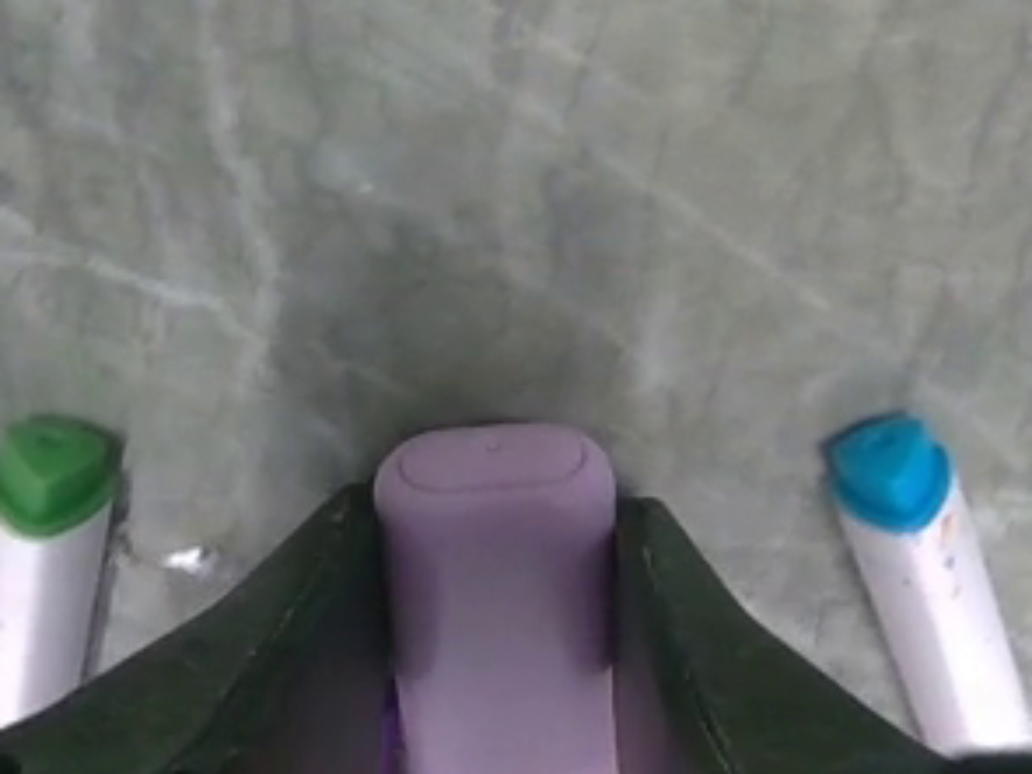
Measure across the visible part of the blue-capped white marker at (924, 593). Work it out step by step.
Physical size ≈ 1.3 cm
Opposite edges: (876, 610), (985, 572)
Size in pixels = √((985 − 876)² + (610 − 572)²) = 115 px
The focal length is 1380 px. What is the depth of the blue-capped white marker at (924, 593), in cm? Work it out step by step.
Depth = focal length × physical size / size in pixels = 1380 × 1.3 / 115 = 15.6 cm
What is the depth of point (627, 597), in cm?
12.0
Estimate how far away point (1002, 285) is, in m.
0.143
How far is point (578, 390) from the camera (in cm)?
14.6
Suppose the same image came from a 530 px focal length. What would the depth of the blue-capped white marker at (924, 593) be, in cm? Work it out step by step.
Depth = focal length × physical size / size in pixels = 530 × 1.3 / 115 = 6.0 cm
